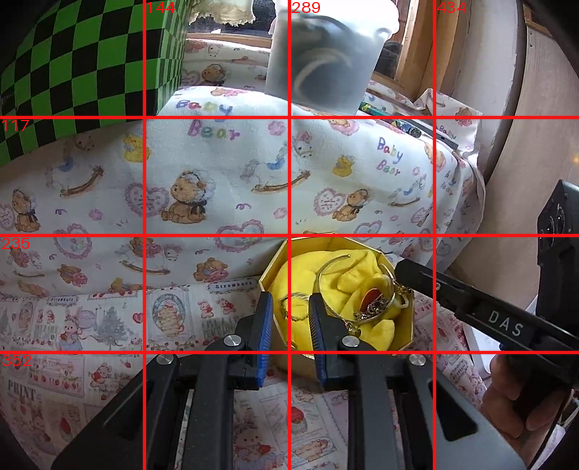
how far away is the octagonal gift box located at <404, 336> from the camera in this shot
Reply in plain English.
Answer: 136 millimeters from the camera.
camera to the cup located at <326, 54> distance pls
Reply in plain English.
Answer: 102 millimeters or so.
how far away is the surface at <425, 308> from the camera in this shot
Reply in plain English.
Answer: It's 203 millimeters away.
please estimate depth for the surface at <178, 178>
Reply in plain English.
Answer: Roughly 111 millimeters from the viewpoint.
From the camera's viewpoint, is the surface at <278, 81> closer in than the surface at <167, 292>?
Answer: yes
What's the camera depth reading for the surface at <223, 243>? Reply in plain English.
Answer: 156 millimeters.
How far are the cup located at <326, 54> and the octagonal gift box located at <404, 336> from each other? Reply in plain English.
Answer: That's roughly 200 millimeters.
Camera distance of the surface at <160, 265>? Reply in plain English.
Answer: Looks like 149 millimeters.
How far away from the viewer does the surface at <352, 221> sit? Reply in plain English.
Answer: It's roughly 198 millimeters from the lens.
